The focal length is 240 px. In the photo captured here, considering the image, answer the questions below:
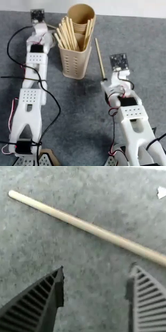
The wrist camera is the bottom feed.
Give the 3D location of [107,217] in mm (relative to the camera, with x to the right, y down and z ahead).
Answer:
(19, -25, 188)

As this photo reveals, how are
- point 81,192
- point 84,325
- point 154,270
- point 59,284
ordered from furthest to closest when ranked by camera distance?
point 81,192
point 154,270
point 84,325
point 59,284

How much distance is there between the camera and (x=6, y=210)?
0.183 meters

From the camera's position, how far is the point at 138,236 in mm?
181

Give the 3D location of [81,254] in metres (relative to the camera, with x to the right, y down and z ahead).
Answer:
(-0.001, 0.004, 0.169)

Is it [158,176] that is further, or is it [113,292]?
[158,176]

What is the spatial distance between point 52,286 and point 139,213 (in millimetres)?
107

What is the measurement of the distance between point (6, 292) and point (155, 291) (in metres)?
0.090

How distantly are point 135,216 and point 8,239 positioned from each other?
0.098 meters

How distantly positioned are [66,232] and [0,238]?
47 millimetres

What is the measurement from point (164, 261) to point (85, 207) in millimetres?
71

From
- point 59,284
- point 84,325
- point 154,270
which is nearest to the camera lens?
point 59,284

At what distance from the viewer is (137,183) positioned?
209mm

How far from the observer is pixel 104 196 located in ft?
0.649

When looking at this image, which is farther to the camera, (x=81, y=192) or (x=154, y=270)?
(x=81, y=192)

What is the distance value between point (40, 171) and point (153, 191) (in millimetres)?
98

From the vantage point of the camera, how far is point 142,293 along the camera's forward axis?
0.105 meters

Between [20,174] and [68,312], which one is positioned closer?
[68,312]

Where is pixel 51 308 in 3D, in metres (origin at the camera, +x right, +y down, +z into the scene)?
(-0.014, 0.027, 0.112)

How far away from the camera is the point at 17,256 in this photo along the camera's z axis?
6.46 inches

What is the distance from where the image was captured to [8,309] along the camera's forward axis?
0.315 ft

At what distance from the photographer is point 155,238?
0.181m

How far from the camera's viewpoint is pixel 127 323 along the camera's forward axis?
145 millimetres
